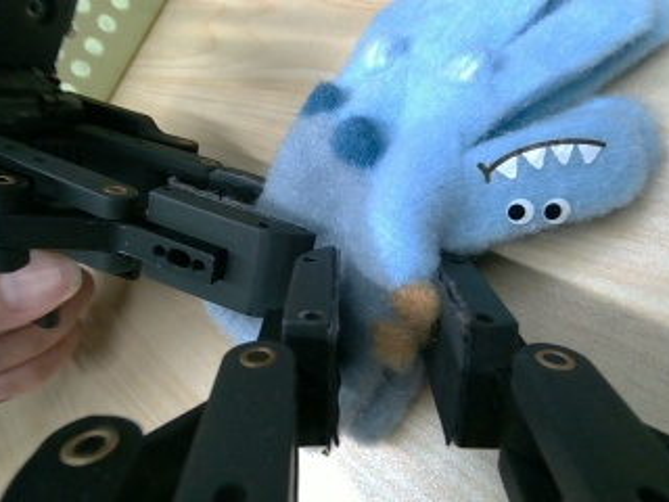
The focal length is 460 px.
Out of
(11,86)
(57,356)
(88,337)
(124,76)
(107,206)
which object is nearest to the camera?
(107,206)

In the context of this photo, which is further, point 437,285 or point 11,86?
point 11,86

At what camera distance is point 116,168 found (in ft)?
0.484

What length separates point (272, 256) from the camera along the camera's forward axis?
0.105 m

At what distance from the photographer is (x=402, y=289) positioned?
0.082m

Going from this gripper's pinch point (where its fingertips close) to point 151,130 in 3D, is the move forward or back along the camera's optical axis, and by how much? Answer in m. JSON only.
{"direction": "forward", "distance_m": 0.049}

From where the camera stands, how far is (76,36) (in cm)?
24.9

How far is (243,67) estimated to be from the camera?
204 millimetres

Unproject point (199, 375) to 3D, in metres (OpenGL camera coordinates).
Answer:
(-0.047, -0.043, -0.157)

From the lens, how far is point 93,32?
0.254 metres

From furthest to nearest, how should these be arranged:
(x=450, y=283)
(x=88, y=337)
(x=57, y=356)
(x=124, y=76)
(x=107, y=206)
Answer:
(x=124, y=76) > (x=88, y=337) > (x=57, y=356) > (x=107, y=206) > (x=450, y=283)

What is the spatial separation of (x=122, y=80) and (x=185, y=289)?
8.81 inches

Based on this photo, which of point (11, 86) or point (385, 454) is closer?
point (385, 454)

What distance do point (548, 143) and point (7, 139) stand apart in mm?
129

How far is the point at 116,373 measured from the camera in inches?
7.32

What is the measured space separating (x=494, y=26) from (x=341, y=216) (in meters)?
0.057

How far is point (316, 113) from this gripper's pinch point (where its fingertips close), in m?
0.043

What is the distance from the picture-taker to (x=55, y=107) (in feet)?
0.469

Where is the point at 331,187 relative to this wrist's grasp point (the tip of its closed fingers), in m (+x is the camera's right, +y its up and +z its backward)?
(-0.009, 0.022, -0.001)

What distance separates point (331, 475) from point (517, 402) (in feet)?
0.233

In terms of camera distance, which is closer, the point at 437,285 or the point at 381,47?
the point at 437,285

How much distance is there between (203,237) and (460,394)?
0.067 meters

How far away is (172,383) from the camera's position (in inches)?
6.45

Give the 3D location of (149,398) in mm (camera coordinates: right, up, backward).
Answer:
(-69, -55, -169)

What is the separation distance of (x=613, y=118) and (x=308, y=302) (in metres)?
0.062

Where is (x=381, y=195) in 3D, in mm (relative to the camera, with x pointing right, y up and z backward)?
(10, 12, -99)

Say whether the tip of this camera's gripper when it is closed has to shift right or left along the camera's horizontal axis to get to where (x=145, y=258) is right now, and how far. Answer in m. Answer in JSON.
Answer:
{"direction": "left", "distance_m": 0.054}
